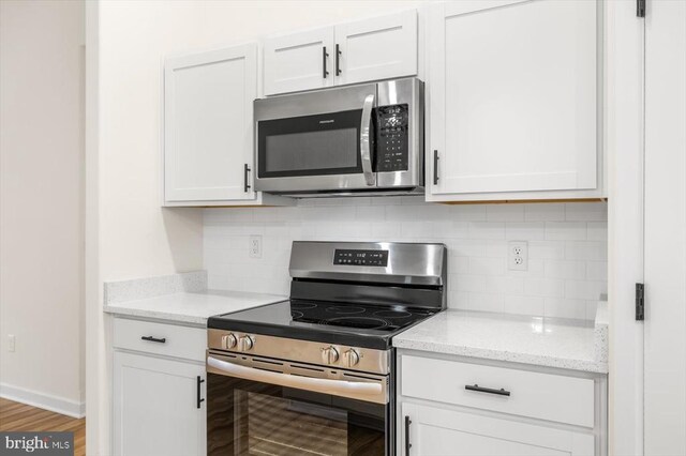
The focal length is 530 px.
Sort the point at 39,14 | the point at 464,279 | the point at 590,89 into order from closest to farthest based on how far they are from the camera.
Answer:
the point at 590,89 < the point at 464,279 < the point at 39,14

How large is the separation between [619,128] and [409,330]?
2.92 ft

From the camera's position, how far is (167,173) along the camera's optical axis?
2.65 m

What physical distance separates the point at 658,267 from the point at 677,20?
24.5 inches

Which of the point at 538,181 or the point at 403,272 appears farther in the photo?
the point at 403,272

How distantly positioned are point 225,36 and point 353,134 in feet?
4.01

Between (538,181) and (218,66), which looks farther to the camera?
(218,66)

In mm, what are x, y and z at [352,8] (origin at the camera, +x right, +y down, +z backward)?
(43, -1044, -2533)

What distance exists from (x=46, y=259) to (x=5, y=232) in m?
0.49

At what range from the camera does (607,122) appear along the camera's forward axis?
160 centimetres

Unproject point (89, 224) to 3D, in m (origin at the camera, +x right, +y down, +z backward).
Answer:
(-1.15, -0.02, -2.43)

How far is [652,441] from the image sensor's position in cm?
139

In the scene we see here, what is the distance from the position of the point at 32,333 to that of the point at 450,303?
9.43ft

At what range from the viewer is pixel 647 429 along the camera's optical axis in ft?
4.58

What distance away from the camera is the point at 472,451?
1.63 meters

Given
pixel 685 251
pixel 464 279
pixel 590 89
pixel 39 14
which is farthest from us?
pixel 39 14

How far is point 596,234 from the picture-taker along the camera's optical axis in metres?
2.01

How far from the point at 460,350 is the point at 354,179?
807mm

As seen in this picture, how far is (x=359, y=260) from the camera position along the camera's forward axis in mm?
2379

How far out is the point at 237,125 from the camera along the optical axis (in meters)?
2.45

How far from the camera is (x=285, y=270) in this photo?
2680mm

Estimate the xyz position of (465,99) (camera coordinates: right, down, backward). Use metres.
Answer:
(0.45, -0.47, -1.94)

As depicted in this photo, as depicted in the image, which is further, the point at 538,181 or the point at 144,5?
the point at 144,5
